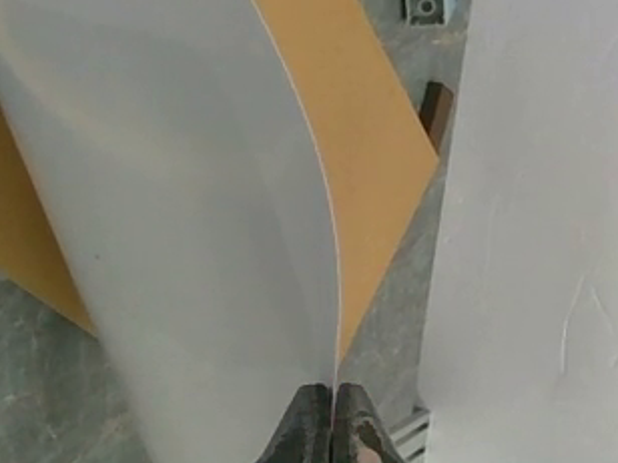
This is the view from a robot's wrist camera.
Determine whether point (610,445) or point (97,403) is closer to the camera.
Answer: point (97,403)
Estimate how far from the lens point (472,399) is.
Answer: about 0.903 meters
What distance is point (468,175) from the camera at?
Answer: about 0.882 meters
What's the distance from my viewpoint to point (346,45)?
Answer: about 0.638 meters
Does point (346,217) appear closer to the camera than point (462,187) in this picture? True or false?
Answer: true
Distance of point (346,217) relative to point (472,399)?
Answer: about 0.323 meters
